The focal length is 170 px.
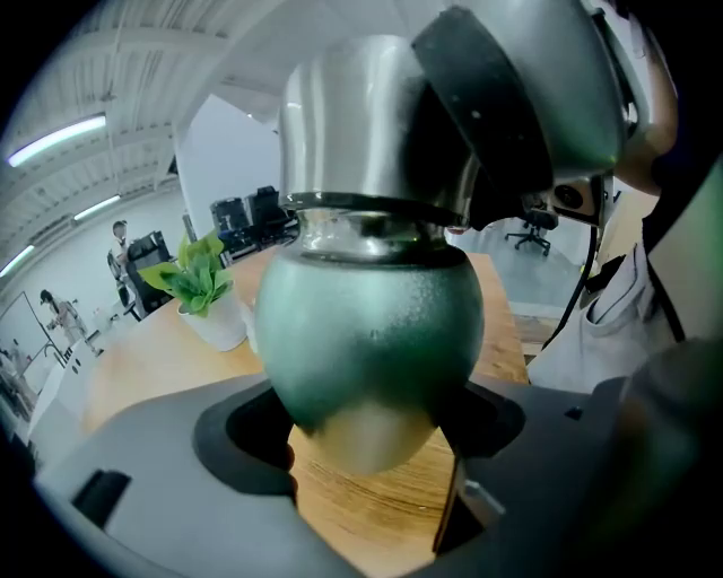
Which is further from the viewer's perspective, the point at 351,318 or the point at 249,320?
the point at 249,320

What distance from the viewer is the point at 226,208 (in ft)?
7.72

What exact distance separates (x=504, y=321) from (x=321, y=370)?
0.32 m

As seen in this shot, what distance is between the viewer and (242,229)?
1430mm

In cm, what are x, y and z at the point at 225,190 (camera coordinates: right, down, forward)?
(-249.9, -176.3, 233.3)

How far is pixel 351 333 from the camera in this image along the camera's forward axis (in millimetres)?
47

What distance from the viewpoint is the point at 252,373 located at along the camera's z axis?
0.673ft

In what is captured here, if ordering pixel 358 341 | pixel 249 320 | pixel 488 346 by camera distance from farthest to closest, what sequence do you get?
1. pixel 249 320
2. pixel 488 346
3. pixel 358 341

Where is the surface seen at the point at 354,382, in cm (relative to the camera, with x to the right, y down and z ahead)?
(-0.3, 2.9, 4.9)

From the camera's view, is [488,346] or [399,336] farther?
[488,346]

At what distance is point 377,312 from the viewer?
0.156 ft

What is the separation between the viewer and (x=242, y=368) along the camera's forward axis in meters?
0.21

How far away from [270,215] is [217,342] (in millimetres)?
3428

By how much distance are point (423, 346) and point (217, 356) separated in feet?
1.12

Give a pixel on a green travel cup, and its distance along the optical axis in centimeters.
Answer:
(367, 339), 4.7 centimeters

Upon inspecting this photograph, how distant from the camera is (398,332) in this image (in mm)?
48

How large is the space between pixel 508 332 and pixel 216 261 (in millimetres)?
475

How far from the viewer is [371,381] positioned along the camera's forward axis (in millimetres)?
48
